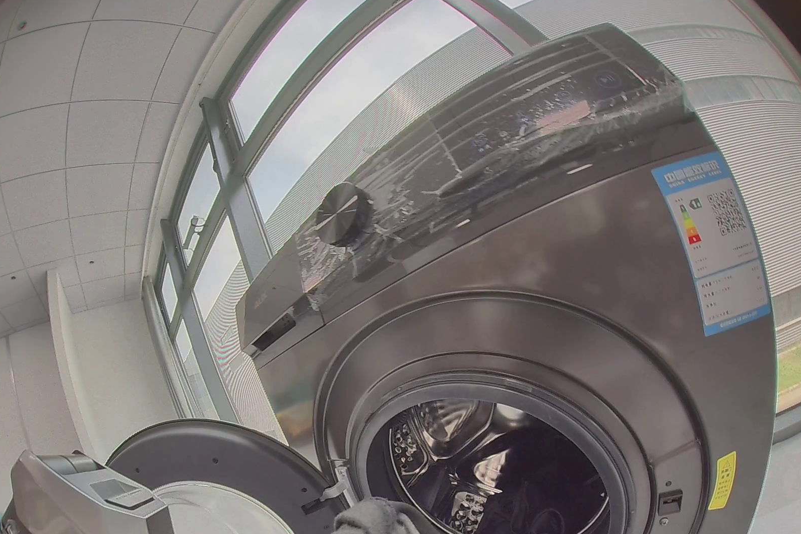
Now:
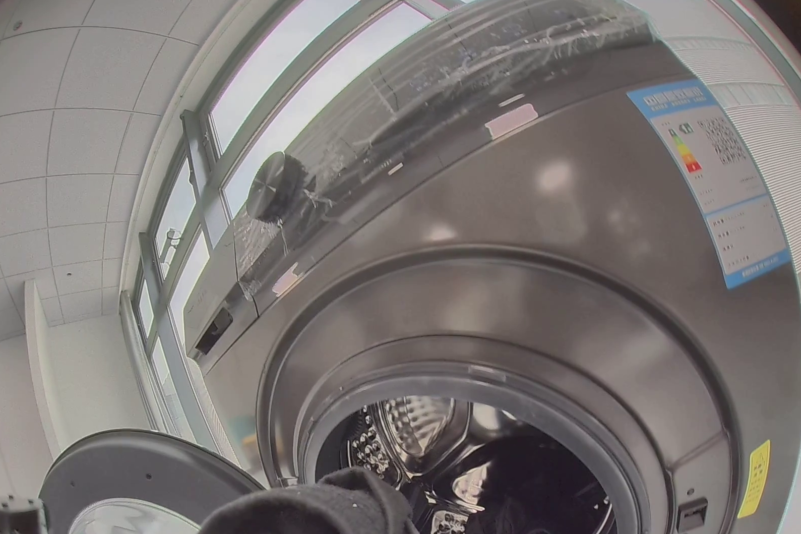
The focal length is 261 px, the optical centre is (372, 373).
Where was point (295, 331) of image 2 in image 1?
[359, 339]
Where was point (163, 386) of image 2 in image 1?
[186, 366]
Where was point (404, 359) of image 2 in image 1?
[453, 368]
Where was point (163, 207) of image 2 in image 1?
[184, 193]
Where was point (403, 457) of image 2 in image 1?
[430, 442]
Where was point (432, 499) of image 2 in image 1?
[454, 481]
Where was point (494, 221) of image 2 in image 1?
[532, 274]
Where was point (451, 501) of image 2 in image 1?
[472, 483]
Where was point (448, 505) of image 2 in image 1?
[469, 487]
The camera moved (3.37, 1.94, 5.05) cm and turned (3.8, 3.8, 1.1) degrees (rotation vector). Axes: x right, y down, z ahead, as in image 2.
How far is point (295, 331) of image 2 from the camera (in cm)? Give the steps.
Same point in image 1: (359, 339)
Lens distortion: small
Without the rotation = (359, 339) rotated by (-3.8, -3.8, -1.1) degrees = (341, 357)
Parallax in x = 341 - 295 = 46 px
Pixels from centre = 341 - 372 = -31 px
Depth = (focal length * move right - pixels from centre * move ahead) / parallax = (261 * 3.37 - (-31) * 5.05) / 46 = (879.57 - (-156.55)) / 46 = 1036.12 / 46 = 22.5 cm
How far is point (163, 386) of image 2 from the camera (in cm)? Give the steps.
Same point in image 1: (186, 366)
Lens distortion: too large to triangulate
Depth by eye ≈ 281.6 cm
